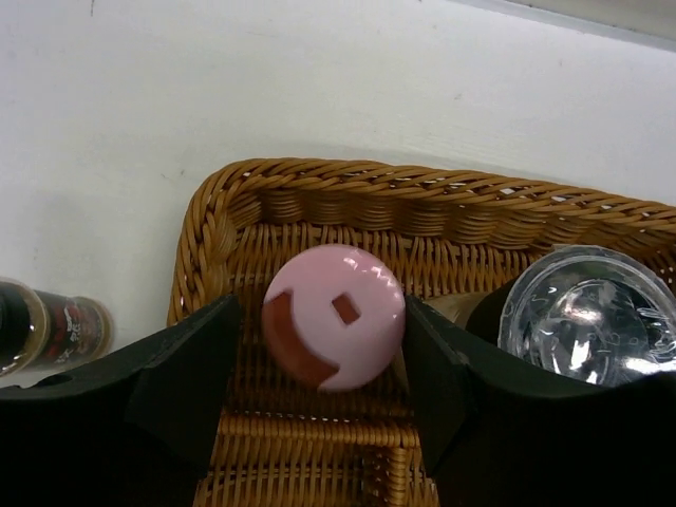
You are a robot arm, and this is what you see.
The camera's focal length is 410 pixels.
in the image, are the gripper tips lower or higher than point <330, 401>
higher
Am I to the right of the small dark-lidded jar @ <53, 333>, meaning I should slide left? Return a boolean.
true
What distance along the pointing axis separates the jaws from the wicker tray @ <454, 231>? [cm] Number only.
8.7
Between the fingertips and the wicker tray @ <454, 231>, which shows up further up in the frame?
the wicker tray @ <454, 231>
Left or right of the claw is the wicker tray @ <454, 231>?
right
